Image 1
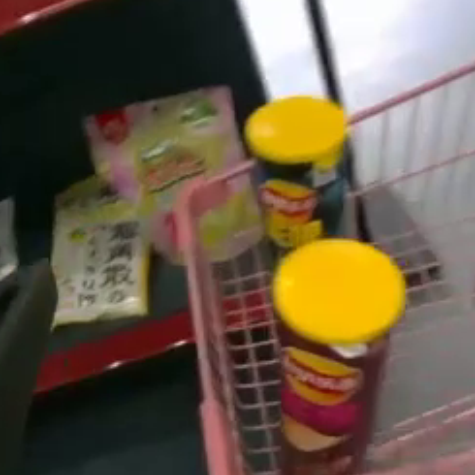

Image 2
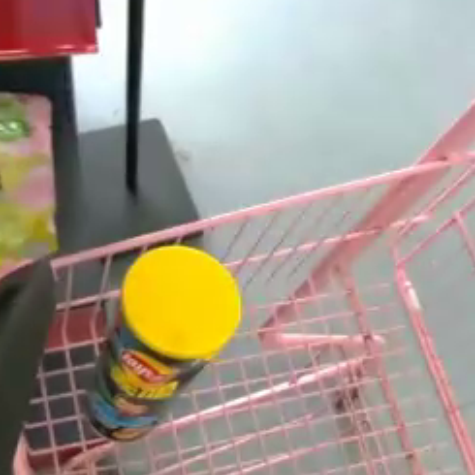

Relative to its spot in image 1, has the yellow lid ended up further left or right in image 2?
left

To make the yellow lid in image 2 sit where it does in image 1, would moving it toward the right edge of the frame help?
yes

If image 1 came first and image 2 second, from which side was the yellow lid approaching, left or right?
right

